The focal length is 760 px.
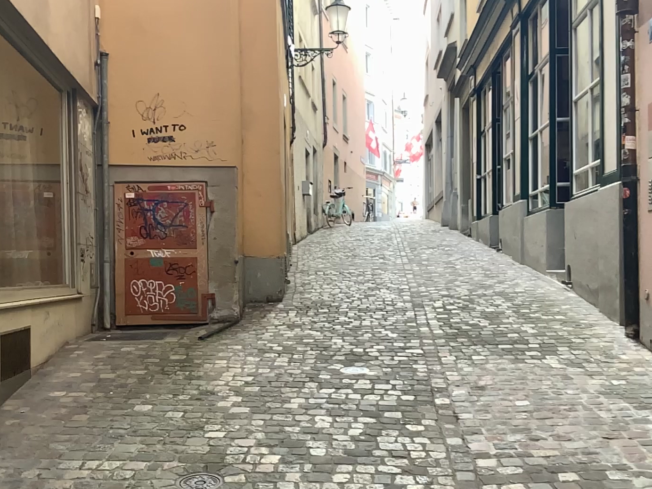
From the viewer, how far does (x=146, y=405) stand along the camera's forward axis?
4.00 metres

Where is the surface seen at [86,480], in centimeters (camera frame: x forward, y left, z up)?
(300, 96, -94)

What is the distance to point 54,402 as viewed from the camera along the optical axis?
13.3ft

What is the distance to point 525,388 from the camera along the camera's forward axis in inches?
171

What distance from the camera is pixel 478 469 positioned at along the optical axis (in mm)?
3108

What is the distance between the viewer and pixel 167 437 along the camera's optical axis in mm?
3507

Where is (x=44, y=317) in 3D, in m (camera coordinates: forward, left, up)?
(4.86, 1.80, -0.47)

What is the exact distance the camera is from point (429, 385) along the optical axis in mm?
4446

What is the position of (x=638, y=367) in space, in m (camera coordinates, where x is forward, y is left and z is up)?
(4.90, -2.06, -0.81)

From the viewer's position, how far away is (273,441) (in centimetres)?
346

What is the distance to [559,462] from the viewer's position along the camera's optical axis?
3.15m

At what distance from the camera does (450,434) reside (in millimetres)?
3566
